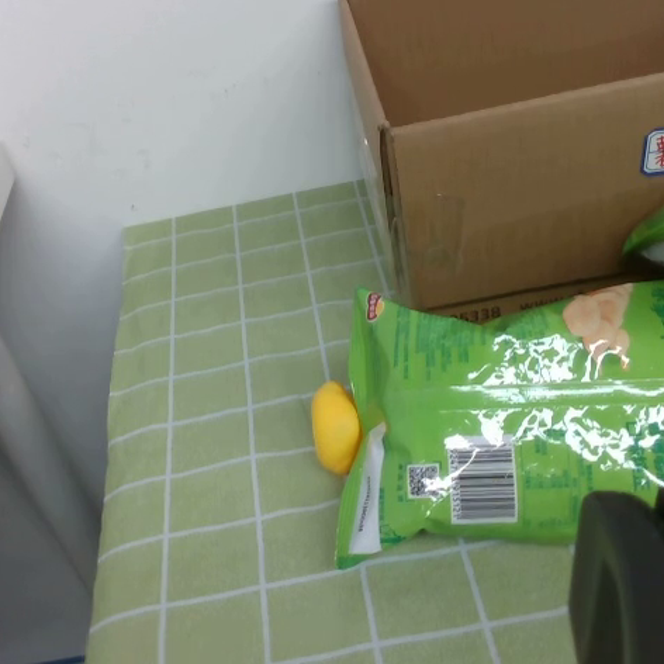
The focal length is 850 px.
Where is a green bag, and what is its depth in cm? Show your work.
Pixel: (511, 417)
Opposite edges: (536, 308), (549, 540)
Apparent size = √((549 - 536)² + (540 - 308)²) = 232 px
Real size ≈ 10.6 cm
Depth = focal length · real size / apparent size = 850 · 10.6 / 232 = 38.8 cm
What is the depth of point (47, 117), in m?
0.630
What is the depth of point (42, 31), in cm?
59.0
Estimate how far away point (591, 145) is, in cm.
42.0
